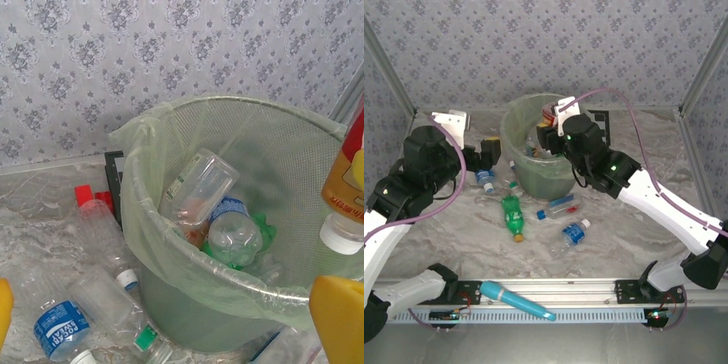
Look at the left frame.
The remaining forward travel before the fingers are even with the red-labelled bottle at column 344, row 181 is 0.116 m.
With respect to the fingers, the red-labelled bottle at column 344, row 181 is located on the right.
